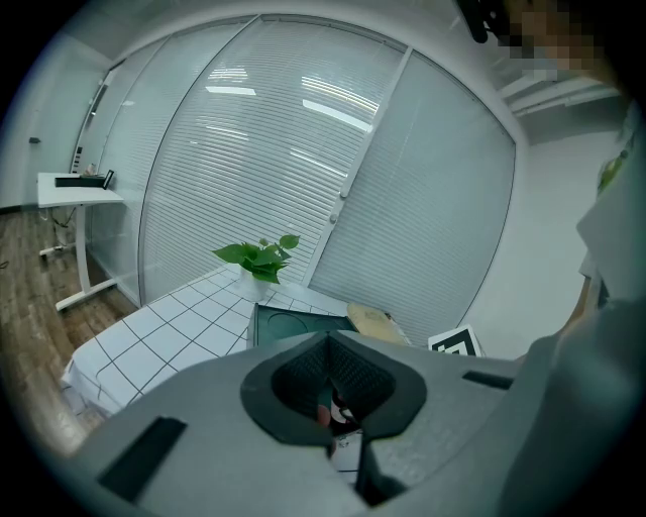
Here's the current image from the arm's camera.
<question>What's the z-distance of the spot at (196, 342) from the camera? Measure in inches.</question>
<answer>approx. 8.5 inches</answer>
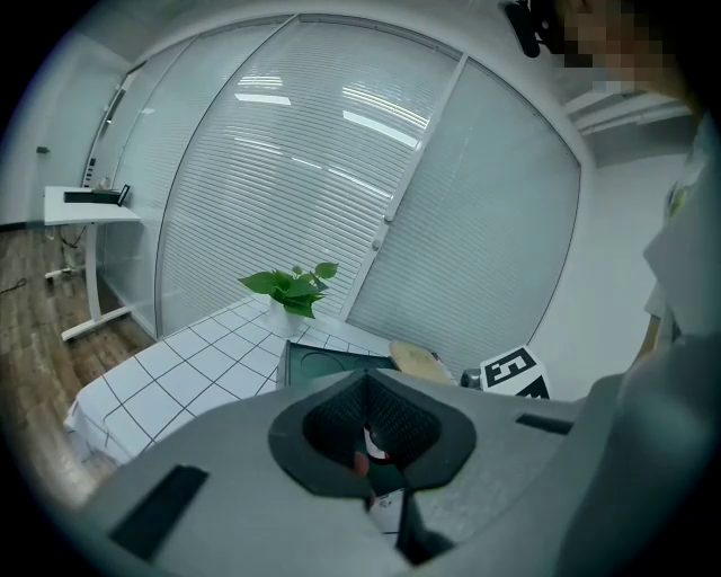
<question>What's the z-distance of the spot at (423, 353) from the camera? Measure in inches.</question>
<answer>approx. 23.1 inches</answer>
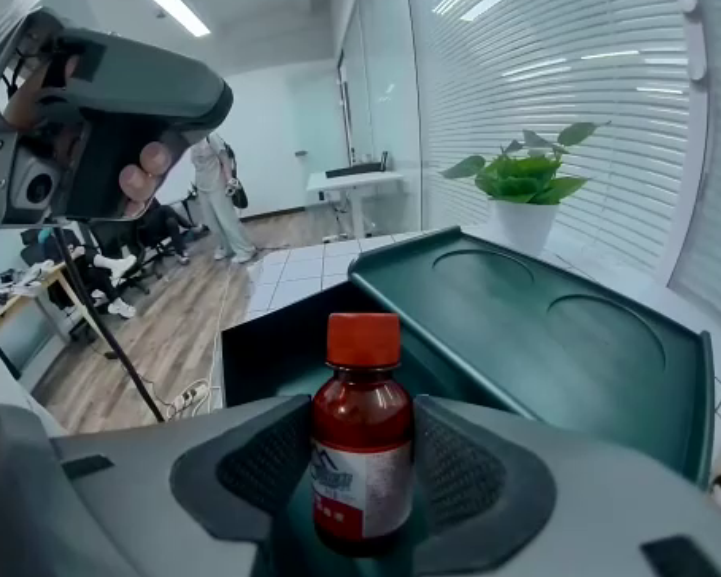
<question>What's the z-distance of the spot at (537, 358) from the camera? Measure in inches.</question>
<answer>approx. 4.2 inches</answer>
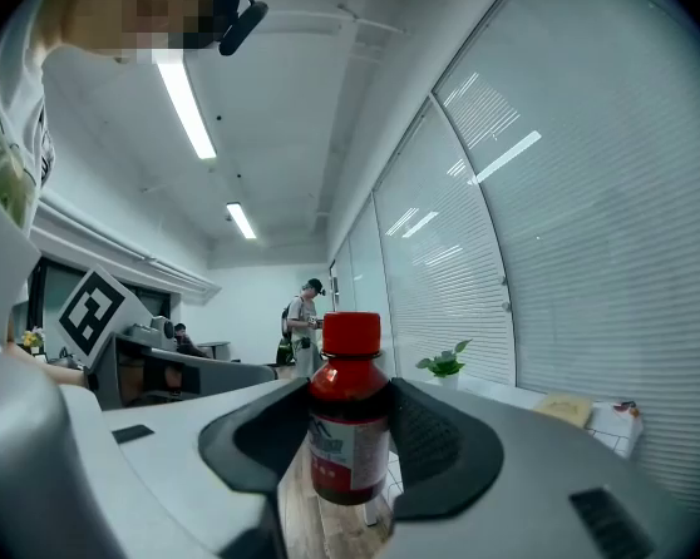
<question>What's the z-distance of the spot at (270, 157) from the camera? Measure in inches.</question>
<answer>approx. 94.4 inches</answer>
